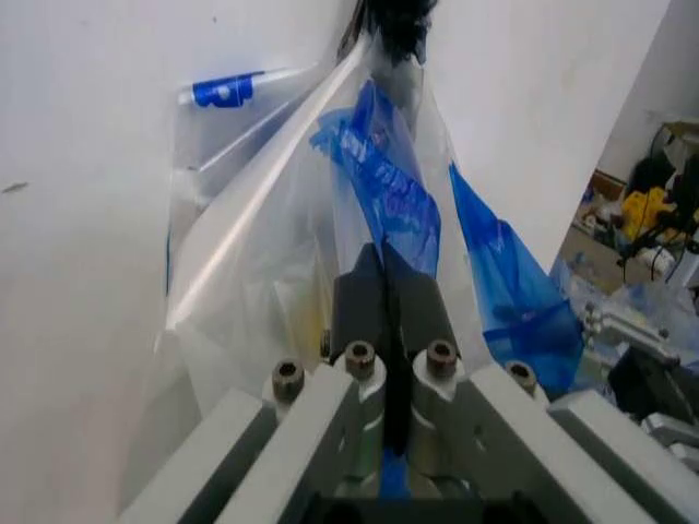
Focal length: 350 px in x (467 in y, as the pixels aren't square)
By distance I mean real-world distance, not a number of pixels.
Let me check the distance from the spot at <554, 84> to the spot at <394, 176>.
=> 16.9 in
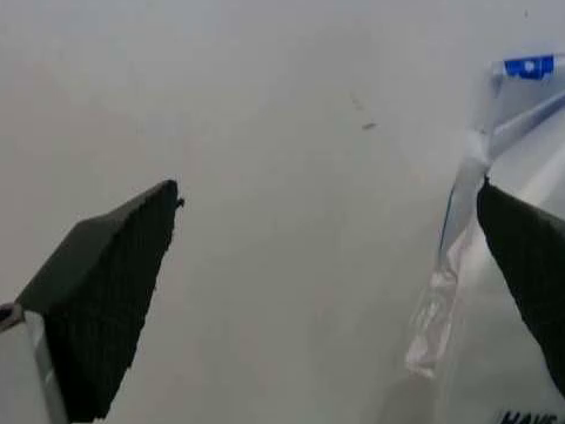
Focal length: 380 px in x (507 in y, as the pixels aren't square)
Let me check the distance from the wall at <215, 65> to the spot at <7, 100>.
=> 7.7 in
